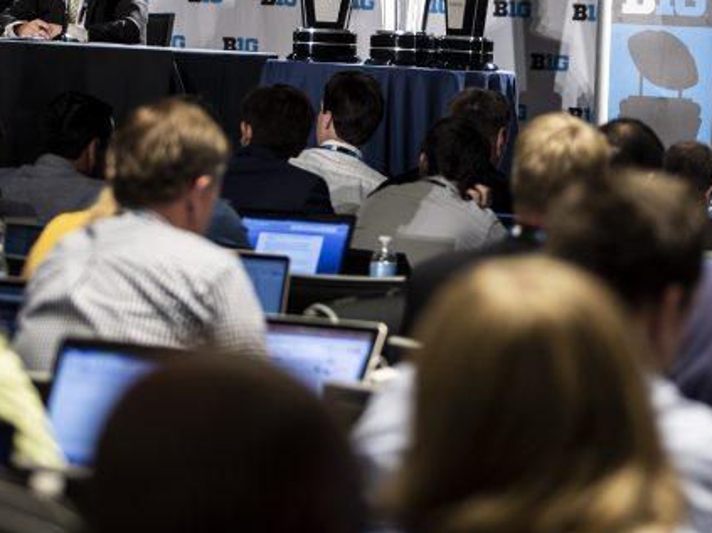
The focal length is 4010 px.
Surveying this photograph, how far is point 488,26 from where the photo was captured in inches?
872

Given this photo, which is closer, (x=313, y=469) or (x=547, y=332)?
(x=313, y=469)

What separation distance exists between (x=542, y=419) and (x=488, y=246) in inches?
206

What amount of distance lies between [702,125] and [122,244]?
9254 millimetres

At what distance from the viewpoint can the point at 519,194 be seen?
8.64m

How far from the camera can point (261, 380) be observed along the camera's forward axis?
8.96 ft

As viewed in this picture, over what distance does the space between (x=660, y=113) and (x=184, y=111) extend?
8758mm

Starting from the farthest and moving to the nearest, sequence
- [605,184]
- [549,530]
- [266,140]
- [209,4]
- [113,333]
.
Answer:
1. [209,4]
2. [266,140]
3. [113,333]
4. [605,184]
5. [549,530]

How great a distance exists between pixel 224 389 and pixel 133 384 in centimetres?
13

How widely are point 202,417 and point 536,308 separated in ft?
2.90

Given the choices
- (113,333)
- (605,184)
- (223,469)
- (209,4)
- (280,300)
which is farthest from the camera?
(209,4)

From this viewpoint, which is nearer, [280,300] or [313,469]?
[313,469]

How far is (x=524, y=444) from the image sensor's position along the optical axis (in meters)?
3.43

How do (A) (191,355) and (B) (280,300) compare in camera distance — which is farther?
(B) (280,300)

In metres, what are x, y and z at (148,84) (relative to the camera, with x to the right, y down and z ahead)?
(-0.93, -0.82, 18.09)

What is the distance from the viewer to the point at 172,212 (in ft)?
26.7

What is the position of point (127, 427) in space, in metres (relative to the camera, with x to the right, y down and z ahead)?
(-0.15, 0.11, 2.65)

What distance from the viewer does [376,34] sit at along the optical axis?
61.4ft

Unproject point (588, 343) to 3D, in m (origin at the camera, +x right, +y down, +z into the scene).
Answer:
(0.20, 0.07, 3.48)

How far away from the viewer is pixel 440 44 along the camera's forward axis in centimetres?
1863

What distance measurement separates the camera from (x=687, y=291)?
5.17 m

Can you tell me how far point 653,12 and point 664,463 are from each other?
1332 cm

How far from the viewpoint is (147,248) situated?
25.1 feet
